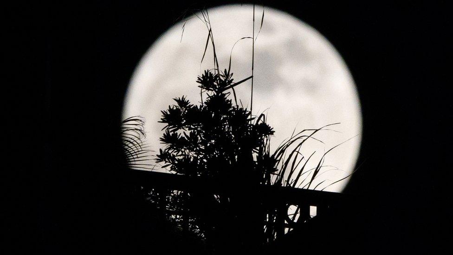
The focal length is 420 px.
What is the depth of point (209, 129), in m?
2.590
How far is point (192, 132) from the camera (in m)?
2.644
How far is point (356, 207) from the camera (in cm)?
217.2
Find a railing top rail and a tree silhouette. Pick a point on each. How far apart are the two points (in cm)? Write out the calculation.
Railing top rail: pixel (231, 189), depth ≈ 242.6 cm
Tree silhouette: pixel (215, 154), depth ≈ 259.7 cm
Difference across the image ≈ 21.6 cm
Depth difference = 259.7 − 242.6 = 17.1 cm
Distance = √(difference across the image² + depth difference²) = √(21.6² + 17.1²) = 27.5 cm
